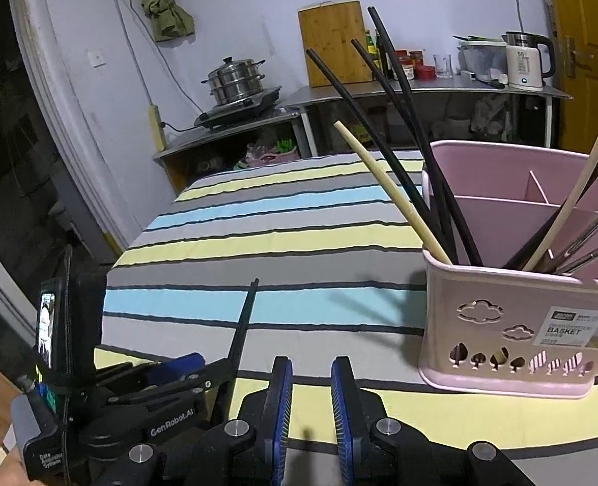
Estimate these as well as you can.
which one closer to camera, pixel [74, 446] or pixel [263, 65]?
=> pixel [74, 446]
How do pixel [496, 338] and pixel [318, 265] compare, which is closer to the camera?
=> pixel [496, 338]
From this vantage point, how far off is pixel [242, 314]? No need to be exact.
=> roughly 30 centimetres
